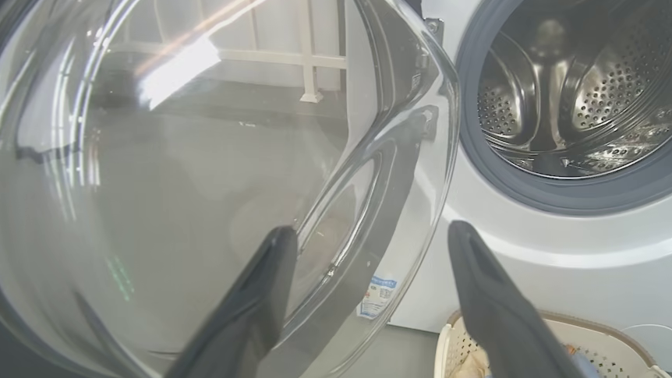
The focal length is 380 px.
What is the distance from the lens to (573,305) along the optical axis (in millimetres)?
526

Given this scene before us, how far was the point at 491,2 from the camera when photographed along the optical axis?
1.185ft

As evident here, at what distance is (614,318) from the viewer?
51.6 centimetres

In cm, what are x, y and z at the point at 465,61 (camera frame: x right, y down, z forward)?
(13.9, -13.8, 39.8)

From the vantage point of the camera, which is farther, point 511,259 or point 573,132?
point 573,132

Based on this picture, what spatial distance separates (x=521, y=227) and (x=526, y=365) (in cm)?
48.9

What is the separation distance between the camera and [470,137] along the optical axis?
0.446 m

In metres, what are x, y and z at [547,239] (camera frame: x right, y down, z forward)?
(0.286, 0.070, 0.500)

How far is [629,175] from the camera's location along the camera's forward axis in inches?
17.42

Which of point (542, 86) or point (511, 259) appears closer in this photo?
point (511, 259)

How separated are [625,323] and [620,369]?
2.57 inches

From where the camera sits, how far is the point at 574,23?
604 mm

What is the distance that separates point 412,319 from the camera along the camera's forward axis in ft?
2.108

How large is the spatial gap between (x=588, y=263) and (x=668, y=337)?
0.185 m

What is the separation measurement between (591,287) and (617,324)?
0.086 metres

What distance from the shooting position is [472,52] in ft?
1.288
